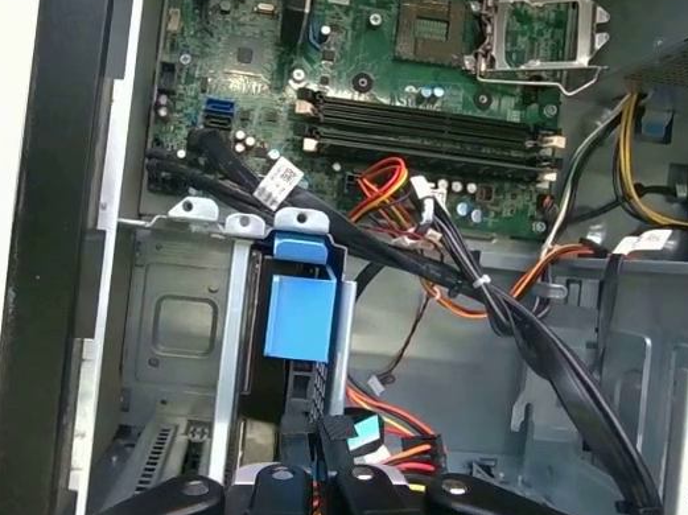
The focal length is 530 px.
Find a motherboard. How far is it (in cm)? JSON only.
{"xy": [322, 37], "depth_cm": 30.4}
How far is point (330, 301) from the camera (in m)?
0.17
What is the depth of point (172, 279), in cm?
31.6
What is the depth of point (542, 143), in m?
0.30
